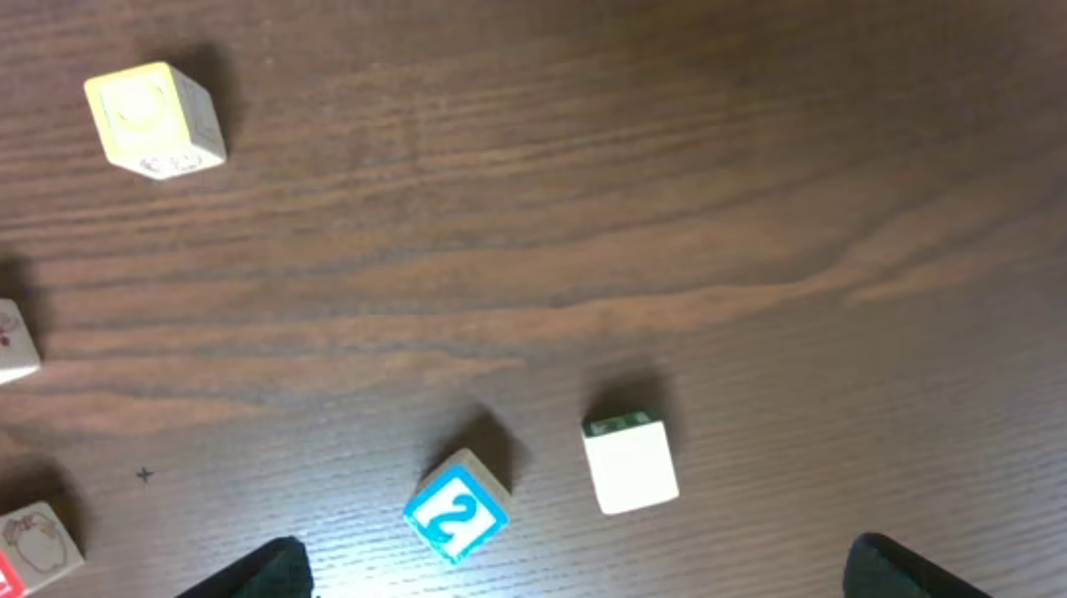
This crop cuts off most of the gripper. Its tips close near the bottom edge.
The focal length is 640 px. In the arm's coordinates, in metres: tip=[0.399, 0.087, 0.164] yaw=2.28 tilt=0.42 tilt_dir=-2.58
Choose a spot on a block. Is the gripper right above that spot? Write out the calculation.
Block: pixel (152, 109)
Spot straight below the gripper: (544, 427)
Offset right in the image ≈ -0.139 m
Offset up in the image ≈ 0.116 m
Image right, in the arm's axes = (cos(yaw), sin(yaw)) = (cos(2.28), sin(2.28)) = (-0.651, 0.759)
Image up, in the arm's axes = (-sin(yaw), cos(yaw)) = (-0.759, -0.651)
Move = offset right * image right + offset up * image up = -0.139 * (-0.651, 0.759) + 0.116 * (-0.759, -0.651) = (0.002, -0.181) m
Goal = tip + move = (0.399, 0.087) + (0.002, -0.181) = (0.401, -0.094) m
Length of the move = sqrt(0.002^2 + (-0.181)^2) = 0.181 m
Lined up (within 0.02 m)? 0.181 >= 0.02, so no
